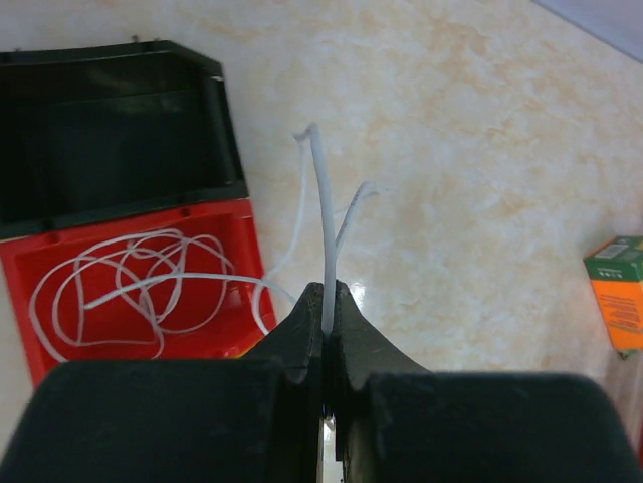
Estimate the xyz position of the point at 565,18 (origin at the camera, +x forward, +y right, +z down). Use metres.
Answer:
(0.493, 0.303, -0.284)

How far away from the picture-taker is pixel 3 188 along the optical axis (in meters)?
0.266

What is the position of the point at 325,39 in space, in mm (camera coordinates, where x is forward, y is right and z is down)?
(401, -2, -208)

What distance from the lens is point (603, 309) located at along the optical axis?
20.45 inches

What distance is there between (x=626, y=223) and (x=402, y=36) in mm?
402

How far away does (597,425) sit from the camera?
0.100 feet

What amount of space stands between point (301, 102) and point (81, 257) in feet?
0.800

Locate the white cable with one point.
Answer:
(327, 213)

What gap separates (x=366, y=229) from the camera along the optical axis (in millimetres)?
422

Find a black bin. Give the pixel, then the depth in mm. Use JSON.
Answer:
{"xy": [111, 141], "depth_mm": 343}

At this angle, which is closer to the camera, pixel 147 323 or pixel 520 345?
pixel 147 323

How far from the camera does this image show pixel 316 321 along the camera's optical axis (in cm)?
10.2

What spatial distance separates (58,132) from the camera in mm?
329

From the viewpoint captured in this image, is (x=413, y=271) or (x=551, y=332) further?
(x=551, y=332)

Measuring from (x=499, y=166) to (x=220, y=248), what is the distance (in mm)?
338

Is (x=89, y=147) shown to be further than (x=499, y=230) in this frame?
No

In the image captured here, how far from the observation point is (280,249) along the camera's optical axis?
15.56 inches

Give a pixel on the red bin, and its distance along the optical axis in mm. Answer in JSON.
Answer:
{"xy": [216, 332], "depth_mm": 357}

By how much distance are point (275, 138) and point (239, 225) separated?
10.3 cm

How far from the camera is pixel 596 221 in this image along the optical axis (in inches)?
20.47
